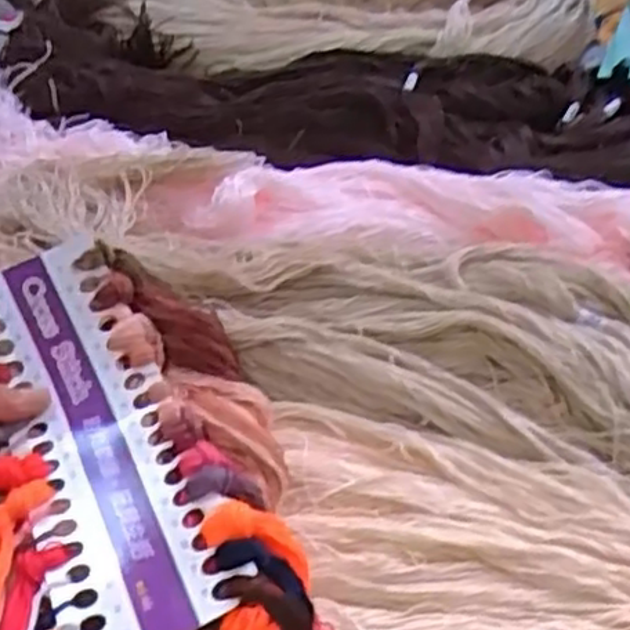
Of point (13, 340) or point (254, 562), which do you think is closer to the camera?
point (254, 562)

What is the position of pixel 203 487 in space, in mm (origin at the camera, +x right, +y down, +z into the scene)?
(-52, 80, 406)

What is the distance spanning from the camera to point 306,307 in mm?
501

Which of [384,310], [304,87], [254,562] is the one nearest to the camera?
[254,562]

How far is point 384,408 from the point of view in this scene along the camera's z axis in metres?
0.464

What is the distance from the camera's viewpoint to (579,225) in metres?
0.579

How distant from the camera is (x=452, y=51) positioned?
67.9 centimetres

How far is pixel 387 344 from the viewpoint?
486 millimetres

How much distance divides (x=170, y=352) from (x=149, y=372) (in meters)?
0.015

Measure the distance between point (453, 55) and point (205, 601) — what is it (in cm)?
46.9

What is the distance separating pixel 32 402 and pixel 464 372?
23.5 cm

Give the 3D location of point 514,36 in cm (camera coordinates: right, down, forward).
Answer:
(16.0, -22.3, 69.4)

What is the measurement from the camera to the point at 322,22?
695 mm

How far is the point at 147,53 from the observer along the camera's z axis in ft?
2.199

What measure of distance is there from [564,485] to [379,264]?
16.6cm

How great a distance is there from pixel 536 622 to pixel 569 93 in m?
0.391

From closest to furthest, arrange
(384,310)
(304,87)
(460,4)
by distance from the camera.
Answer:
(384,310) < (304,87) < (460,4)

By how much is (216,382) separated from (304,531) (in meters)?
0.091

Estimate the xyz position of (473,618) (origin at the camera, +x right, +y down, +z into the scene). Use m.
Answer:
(0.073, 0.141, 0.411)

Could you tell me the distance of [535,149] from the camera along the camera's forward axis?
0.618 metres

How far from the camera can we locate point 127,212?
53.3 centimetres

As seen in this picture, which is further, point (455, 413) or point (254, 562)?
point (455, 413)

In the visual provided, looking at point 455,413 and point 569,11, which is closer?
point 455,413
